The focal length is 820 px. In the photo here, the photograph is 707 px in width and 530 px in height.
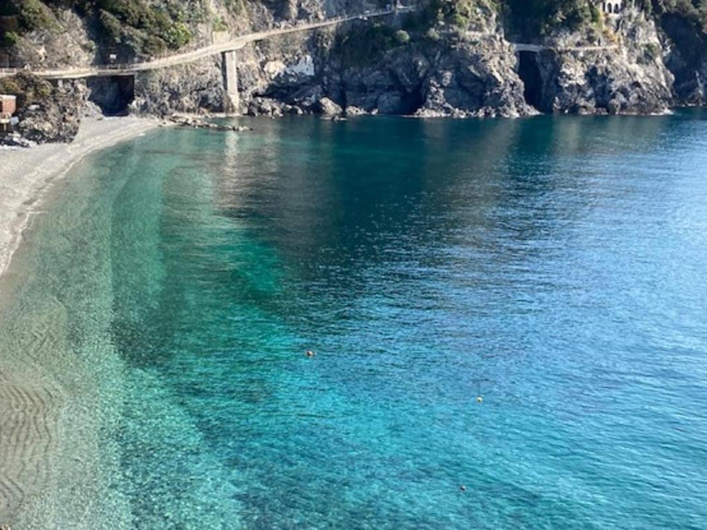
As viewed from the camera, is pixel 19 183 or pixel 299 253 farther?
pixel 19 183

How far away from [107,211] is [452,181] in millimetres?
31175

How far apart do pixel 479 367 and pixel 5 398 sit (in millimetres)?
18710

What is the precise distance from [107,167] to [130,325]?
36.9 metres

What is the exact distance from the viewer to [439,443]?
2841cm

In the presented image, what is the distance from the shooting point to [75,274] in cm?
4273

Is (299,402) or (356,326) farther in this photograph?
(356,326)

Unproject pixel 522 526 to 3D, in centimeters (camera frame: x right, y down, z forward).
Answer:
(495, 767, 2403)

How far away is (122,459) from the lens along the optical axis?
2626 centimetres

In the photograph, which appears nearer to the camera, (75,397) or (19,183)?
(75,397)

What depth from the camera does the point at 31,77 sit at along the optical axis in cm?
7902

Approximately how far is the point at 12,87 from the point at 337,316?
2070 inches

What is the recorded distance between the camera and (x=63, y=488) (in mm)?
24420

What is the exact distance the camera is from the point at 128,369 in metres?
32.7

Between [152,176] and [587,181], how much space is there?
39.5 meters

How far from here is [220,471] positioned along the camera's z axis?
2602 centimetres

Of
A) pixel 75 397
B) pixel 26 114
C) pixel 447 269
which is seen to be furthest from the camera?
pixel 26 114

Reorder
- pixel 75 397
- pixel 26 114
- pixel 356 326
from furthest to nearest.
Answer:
1. pixel 26 114
2. pixel 356 326
3. pixel 75 397

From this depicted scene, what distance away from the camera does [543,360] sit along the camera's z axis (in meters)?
35.6

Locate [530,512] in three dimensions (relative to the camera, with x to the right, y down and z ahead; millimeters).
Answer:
(5332, 7467, 24683)

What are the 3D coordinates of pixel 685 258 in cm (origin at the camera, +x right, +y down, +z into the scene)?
(2129, -44, 5272)

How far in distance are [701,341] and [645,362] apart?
447 cm

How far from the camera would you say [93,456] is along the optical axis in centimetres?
2627
